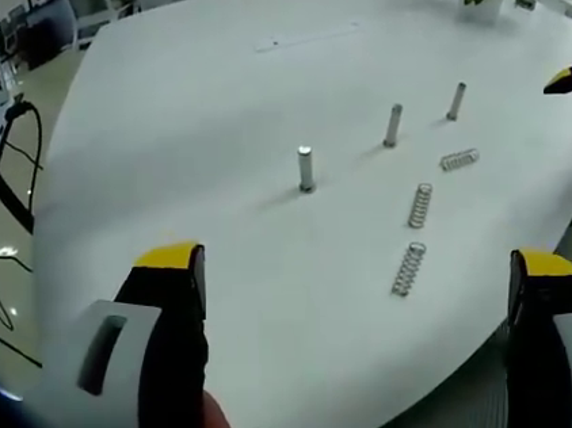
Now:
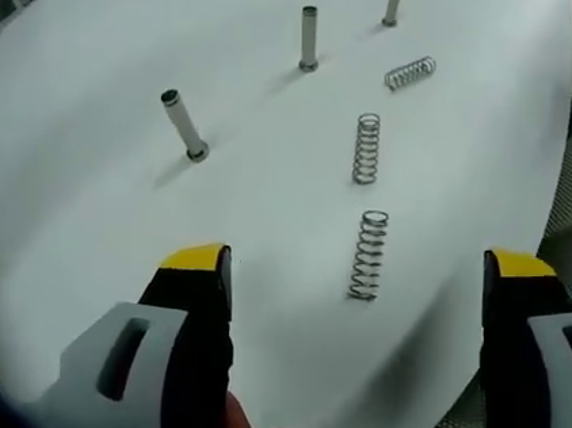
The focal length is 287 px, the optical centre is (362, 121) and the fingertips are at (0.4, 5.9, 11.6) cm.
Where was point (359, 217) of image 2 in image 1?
[407, 246]
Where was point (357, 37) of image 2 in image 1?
[427, 125]
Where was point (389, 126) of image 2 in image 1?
[438, 194]
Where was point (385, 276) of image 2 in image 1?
[418, 283]
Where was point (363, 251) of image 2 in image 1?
[406, 267]
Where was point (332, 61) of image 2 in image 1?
[407, 141]
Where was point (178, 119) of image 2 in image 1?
[306, 166]
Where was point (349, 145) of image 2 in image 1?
[408, 202]
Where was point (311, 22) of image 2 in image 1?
[396, 117]
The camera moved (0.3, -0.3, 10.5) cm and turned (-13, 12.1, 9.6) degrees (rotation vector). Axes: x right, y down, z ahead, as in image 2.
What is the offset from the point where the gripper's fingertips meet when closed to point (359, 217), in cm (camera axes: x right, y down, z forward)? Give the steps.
In image 1: (407, 246)
Lens distortion: too large to triangulate
Depth by eye ≈ 16.5 cm
Right of the camera ≈ -0.2 cm
Down from the camera ≈ 5.8 cm
Offset = (right, down, depth) - fingertips = (-0.2, 5.8, 16.5) - (0.4, 5.9, 11.6) = (-0.6, -0.1, 4.9) cm
Would the fingertips close on that exact spot? no
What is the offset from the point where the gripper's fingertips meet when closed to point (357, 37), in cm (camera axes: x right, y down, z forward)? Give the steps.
In image 1: (427, 125)
Lens distortion: too large to triangulate
Depth by eye ≈ 28.4 cm
Right of the camera ≈ -0.6 cm
Down from the camera ≈ -8.6 cm
Offset = (right, down, depth) - fingertips = (-0.6, -8.6, 28.4) - (0.4, 5.9, 11.6) = (-1.0, -14.5, 16.8) cm
Would the fingertips close on that exact spot? no
